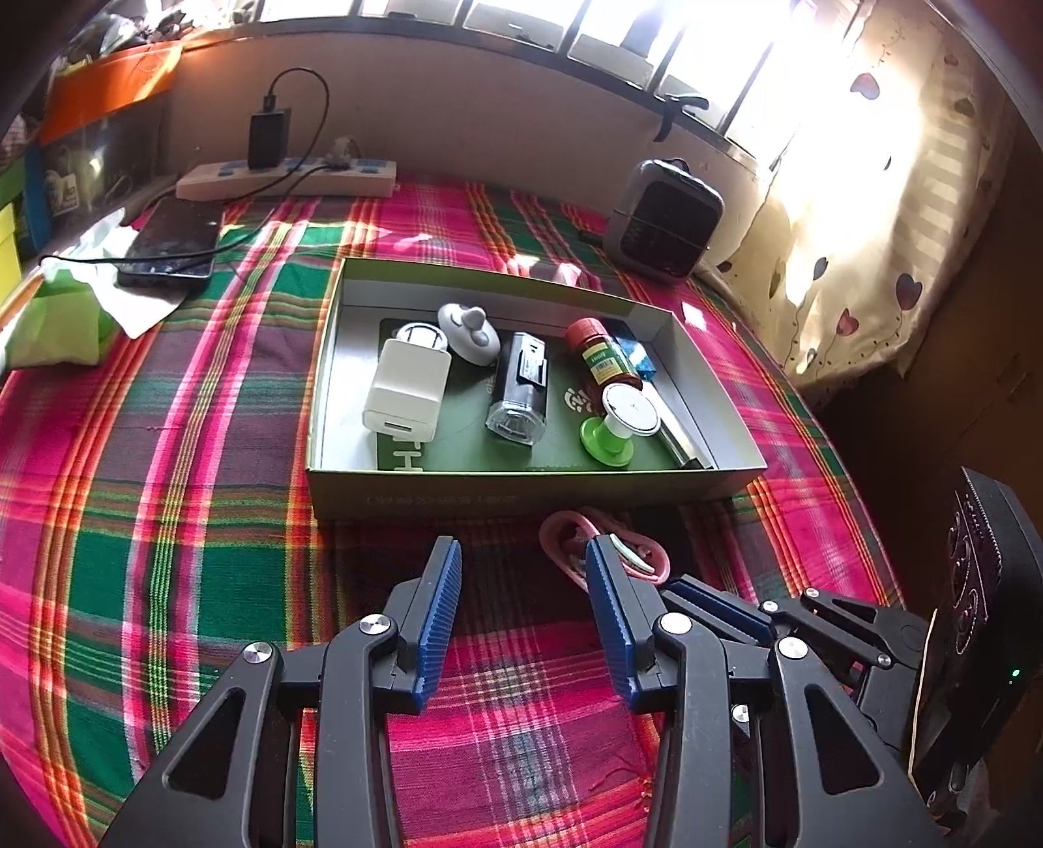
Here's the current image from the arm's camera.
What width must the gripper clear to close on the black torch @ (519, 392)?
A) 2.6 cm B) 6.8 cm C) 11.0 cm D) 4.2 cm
A)
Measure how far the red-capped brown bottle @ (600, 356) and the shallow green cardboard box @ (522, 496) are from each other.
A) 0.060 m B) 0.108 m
B)
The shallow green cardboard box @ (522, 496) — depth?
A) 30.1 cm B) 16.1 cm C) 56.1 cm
B)
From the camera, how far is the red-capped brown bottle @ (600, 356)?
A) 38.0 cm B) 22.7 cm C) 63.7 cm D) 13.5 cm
B)
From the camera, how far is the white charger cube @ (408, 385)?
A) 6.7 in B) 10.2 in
A)
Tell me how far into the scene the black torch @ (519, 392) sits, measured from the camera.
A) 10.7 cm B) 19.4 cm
B)
